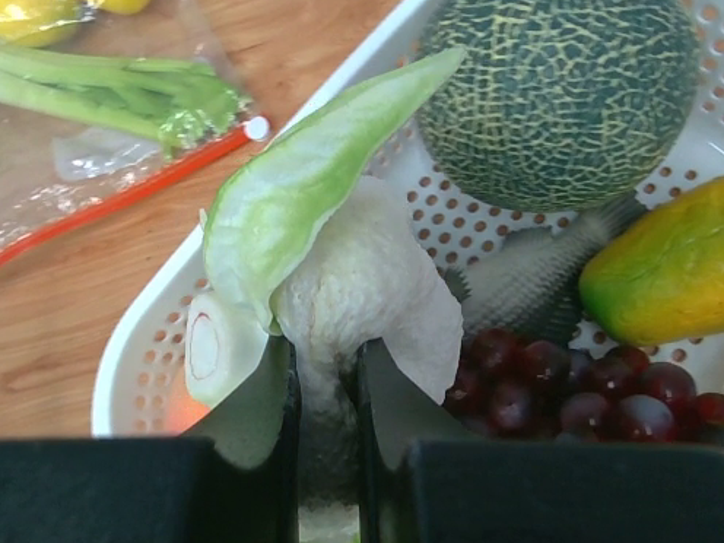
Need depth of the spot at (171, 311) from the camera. 28.2 centimetres
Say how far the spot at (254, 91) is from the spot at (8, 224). 19.4 centimetres
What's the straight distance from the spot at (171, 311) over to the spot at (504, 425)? 16.8 centimetres
